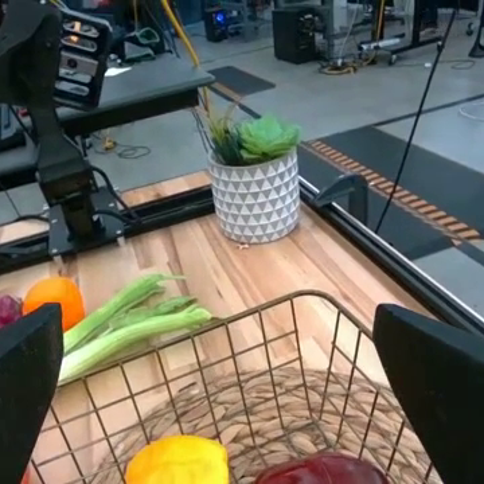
Prompt: If this photo were mirrored horizontally, which would appear on the left, the yellow pepper at pixel [183, 459] or the leek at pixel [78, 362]?
Response: The yellow pepper

Prompt: If the leek had to be moved to sit on the centre marker, should it go right or left?
Response: Right

